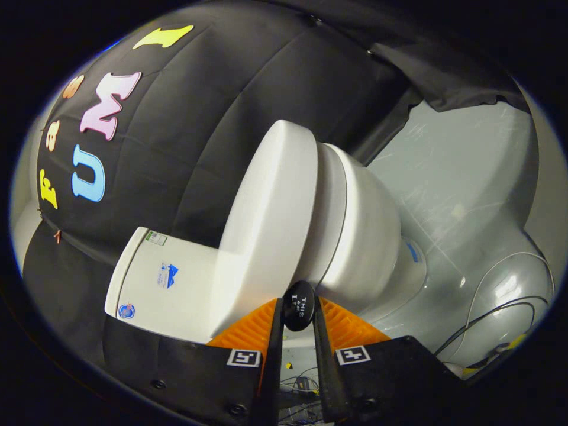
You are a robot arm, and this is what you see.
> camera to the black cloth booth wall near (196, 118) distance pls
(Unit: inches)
22.2 inches
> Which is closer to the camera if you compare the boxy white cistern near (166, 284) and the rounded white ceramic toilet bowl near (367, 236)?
the rounded white ceramic toilet bowl
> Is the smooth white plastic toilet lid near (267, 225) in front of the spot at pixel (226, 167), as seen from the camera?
yes
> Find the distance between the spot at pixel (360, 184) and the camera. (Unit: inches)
7.4 inches
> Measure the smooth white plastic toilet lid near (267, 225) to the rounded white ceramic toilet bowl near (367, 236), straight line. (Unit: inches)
3.9 inches
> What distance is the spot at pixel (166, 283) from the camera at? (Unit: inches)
16.1 inches
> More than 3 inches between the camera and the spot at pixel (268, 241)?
yes
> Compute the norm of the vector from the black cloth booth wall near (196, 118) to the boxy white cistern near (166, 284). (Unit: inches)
24.2 inches
